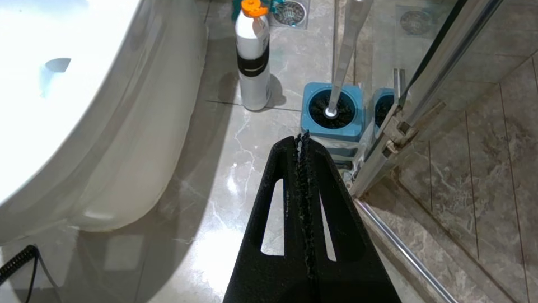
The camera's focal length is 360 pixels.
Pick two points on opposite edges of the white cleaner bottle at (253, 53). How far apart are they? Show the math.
Physical span ≈ 5.9 cm
Edge pixels: (237, 53), (268, 53)
Span in the image = 268 − 237 = 31 px
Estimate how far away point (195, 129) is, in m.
0.788
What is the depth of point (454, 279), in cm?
60.9
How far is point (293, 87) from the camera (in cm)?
82.5
